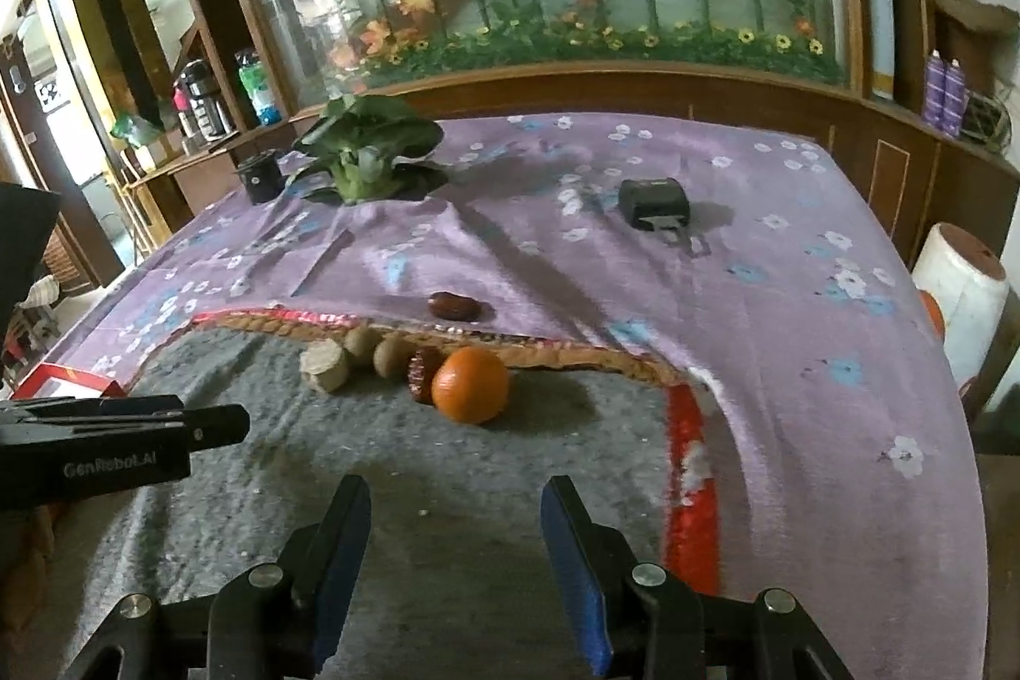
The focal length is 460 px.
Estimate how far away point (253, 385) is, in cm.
27.0
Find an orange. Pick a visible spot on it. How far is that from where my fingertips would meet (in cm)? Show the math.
Where the fingertips would meet: pixel (453, 499), depth ≈ 12.9 cm
Orange: pixel (471, 386), depth ≈ 19.2 cm
Forward = object depth - fingertip depth = 19.2 - 12.9 = 6.3 cm
Right of the fingertips ≈ 0.8 cm
Down from the fingertips ≈ -3.1 cm
Total distance = √(forward² + right² + down²) = √(6.3² + 0.8² + (-3.1)²) = 7.1 cm
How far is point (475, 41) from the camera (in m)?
1.068
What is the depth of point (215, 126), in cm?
152.3
